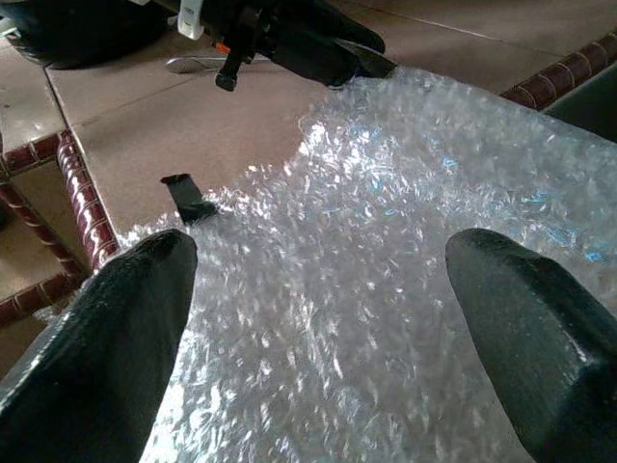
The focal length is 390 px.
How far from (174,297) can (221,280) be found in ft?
0.148

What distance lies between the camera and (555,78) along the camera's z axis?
21.8cm

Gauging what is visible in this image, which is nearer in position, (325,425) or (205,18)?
(325,425)

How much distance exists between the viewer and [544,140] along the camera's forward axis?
127 mm

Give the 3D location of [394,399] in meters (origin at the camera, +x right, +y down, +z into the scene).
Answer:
(0.020, 0.040, 0.090)

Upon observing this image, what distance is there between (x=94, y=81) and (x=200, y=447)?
0.369 m

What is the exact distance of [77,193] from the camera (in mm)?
227

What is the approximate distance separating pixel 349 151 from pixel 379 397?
94mm

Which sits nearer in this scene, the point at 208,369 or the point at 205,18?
the point at 208,369

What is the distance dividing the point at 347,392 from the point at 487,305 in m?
0.039

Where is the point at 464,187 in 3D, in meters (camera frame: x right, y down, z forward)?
(0.051, -0.013, 0.125)

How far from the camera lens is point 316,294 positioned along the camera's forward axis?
11.5cm

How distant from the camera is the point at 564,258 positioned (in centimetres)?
10.2

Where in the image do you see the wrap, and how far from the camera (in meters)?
(367, 290), 0.111 meters

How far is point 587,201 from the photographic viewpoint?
108mm

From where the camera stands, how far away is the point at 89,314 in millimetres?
60

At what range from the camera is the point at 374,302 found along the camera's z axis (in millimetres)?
108

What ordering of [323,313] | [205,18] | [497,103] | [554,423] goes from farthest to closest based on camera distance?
1. [205,18]
2. [497,103]
3. [323,313]
4. [554,423]
